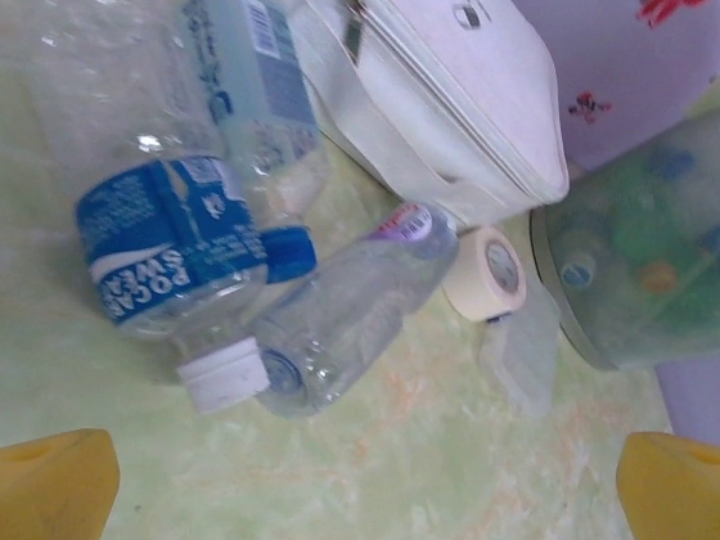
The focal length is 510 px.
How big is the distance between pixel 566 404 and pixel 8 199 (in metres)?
0.443

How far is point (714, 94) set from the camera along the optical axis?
16.90 inches

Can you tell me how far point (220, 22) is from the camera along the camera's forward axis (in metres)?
0.231

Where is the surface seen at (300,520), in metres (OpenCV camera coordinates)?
(-0.028, 0.115, 0.233)

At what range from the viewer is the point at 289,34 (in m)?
0.262

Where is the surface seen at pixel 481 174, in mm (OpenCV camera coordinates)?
(81, -64, 335)

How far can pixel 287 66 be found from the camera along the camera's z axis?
0.811ft

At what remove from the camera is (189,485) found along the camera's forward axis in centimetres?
20.3

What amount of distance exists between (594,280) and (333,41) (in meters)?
0.335

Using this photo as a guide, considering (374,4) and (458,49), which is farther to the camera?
(458,49)

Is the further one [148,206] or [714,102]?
[714,102]

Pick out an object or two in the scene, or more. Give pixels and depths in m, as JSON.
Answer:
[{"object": "blue label", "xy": [161, 235], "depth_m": 0.169}, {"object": "pale label", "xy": [251, 68], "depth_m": 0.229}]

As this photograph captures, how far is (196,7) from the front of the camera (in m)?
0.234

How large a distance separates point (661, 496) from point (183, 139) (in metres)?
0.175

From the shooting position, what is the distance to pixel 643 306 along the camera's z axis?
454 mm

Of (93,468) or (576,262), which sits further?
(576,262)

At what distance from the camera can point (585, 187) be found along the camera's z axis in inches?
20.21

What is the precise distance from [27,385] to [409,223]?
0.640 ft
